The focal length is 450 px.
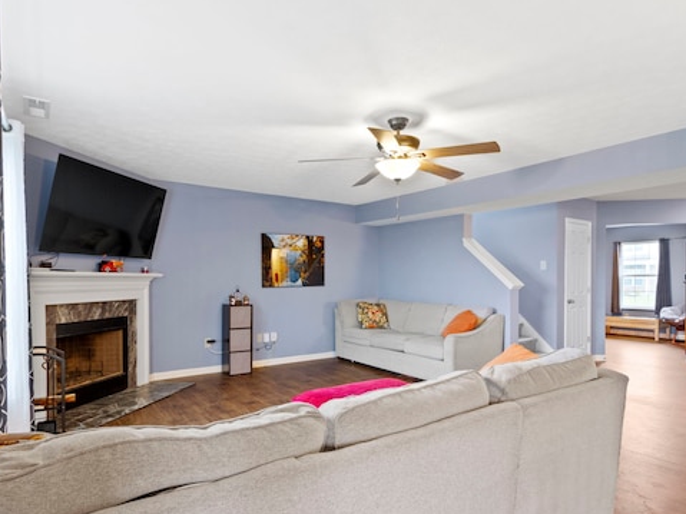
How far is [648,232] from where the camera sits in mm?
8715

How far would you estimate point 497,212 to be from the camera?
6.65m

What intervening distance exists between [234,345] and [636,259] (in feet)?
27.0

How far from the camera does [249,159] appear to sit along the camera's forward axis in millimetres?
4332

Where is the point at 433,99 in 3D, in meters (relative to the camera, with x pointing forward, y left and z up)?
(2.82, -0.57, 0.98)

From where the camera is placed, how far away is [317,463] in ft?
3.52

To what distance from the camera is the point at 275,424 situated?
3.69 ft

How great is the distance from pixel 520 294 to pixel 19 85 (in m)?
5.80

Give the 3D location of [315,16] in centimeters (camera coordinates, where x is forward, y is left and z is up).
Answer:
(199, 11, 103)

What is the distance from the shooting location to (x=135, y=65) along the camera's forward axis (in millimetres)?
2507

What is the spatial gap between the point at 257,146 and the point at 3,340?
250 centimetres

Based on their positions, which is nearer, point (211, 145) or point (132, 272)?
point (211, 145)

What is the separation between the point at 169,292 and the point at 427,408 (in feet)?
15.2

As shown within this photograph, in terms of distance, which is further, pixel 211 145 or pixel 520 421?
pixel 211 145

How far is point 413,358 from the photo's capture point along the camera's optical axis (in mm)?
5070

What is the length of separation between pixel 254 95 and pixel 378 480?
2.39 metres

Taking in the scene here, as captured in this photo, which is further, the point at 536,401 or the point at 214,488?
the point at 536,401

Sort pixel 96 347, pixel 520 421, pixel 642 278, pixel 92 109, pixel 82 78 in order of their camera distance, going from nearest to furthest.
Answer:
pixel 520 421, pixel 82 78, pixel 92 109, pixel 96 347, pixel 642 278

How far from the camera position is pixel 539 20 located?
195cm

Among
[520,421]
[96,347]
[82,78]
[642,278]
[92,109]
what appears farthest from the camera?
[642,278]

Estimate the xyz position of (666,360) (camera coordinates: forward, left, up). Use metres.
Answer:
(6.10, -4.69, -1.49)

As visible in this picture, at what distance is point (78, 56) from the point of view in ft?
8.00

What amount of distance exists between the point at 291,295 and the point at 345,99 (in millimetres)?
3798
